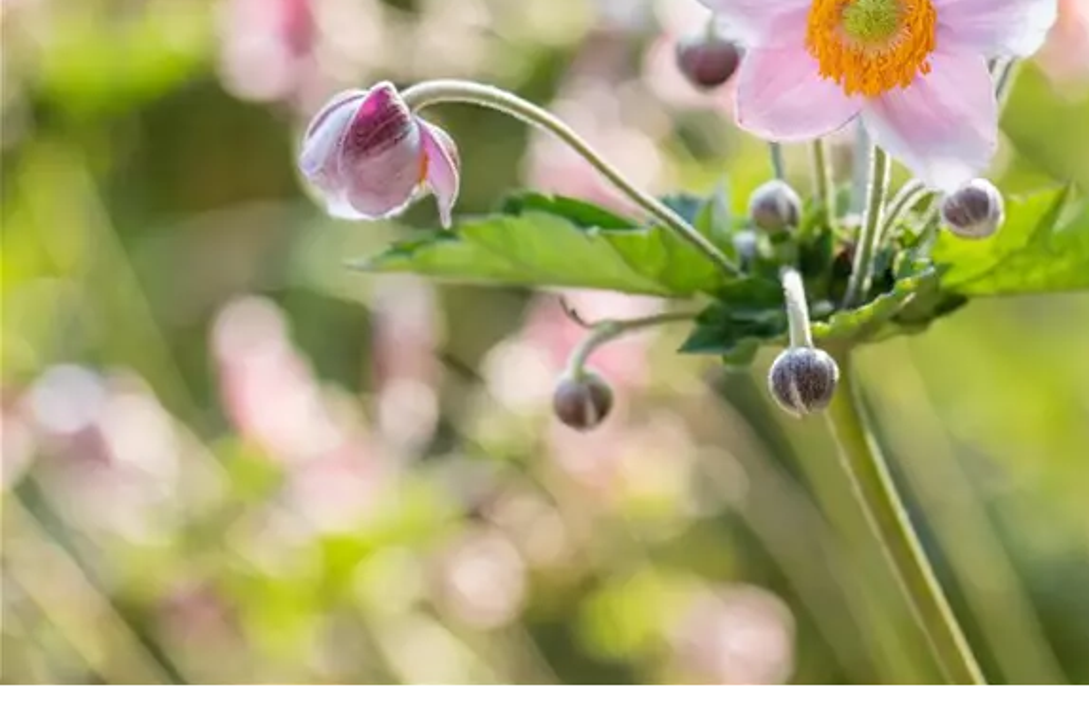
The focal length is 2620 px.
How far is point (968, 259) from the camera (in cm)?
39.6
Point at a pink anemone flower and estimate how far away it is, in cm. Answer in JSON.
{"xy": [873, 14], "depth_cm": 38.2}
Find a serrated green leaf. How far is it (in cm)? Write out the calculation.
Pixel: (554, 251)
Opposite edges: (365, 262), (721, 270)
Span in pixels = sqrt((721 - 365)^2 + (270 - 262)^2) = 356 px
Real span: about 5.3 cm
Depth = focal length * real span / span in pixels = 2620 * 5.3 / 356 = 39.0 cm
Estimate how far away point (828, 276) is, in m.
0.410
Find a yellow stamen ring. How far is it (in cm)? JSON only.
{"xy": [871, 29], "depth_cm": 38.2}
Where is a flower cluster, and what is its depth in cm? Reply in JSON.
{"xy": [801, 80], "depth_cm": 38.3}
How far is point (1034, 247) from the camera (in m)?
0.392
